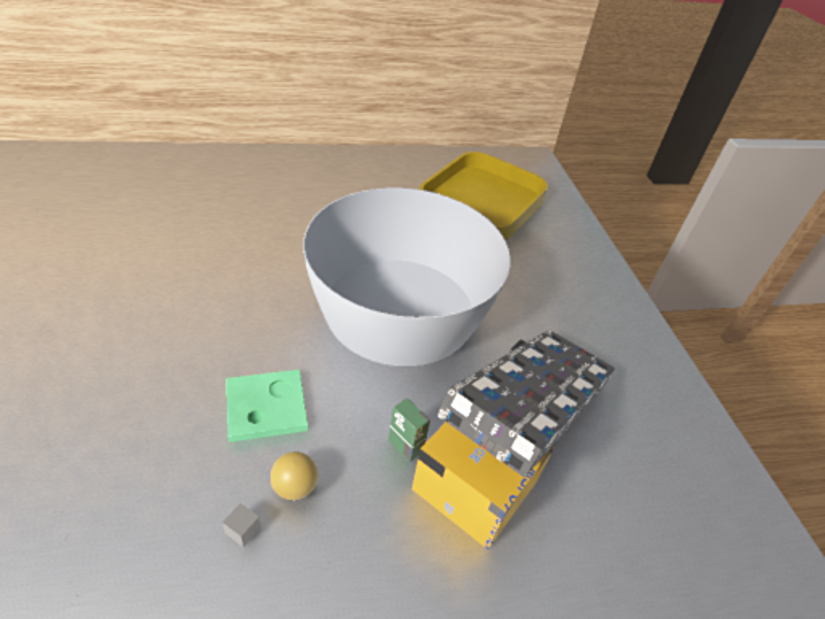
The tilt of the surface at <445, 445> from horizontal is 0 degrees.
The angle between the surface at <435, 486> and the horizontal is 90 degrees.
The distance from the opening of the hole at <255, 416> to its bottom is 0.9 cm.
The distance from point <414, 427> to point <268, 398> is 16.2 cm.
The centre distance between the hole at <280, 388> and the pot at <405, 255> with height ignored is 18.9 cm.
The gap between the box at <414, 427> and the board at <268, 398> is 8.1 cm.
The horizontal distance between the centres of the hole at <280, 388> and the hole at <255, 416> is 4.1 cm.
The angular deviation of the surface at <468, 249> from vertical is 14 degrees.
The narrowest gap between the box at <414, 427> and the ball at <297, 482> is 8.0 cm.
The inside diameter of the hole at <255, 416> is 1.6 cm.
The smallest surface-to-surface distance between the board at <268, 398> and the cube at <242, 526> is 7.7 cm.
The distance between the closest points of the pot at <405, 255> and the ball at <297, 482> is 13.8 cm.
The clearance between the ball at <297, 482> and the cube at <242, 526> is 2.5 cm.
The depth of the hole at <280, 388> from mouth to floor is 0.4 cm.
